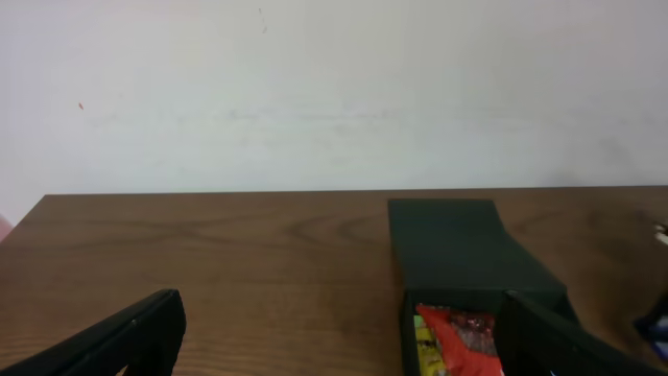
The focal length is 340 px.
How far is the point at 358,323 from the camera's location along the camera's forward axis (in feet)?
1.554

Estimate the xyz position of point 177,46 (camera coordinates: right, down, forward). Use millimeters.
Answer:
(-257, -230, 545)

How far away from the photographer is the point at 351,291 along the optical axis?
1.673 ft

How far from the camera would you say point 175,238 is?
59.3 centimetres

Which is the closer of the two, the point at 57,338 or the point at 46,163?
the point at 57,338

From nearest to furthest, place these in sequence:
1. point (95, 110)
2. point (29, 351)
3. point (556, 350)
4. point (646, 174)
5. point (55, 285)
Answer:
1. point (556, 350)
2. point (29, 351)
3. point (55, 285)
4. point (95, 110)
5. point (646, 174)

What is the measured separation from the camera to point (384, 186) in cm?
70.2

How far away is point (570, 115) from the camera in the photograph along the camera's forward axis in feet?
1.984

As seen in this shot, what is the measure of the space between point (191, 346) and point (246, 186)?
334mm

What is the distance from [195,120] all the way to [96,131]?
0.197m

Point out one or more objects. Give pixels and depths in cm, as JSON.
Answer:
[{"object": "pale wall", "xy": [334, 95], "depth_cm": 59.1}, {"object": "container", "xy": [456, 248], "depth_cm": 53.9}]

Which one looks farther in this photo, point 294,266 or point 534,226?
point 534,226

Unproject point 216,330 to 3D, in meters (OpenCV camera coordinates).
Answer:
(-0.167, 0.198, 0.470)

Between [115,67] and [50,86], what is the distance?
13.2 centimetres

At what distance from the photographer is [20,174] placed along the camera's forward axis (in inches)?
27.43

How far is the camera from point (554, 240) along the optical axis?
1.880 ft

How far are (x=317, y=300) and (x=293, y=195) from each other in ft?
0.769

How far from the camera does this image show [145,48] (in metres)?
0.548
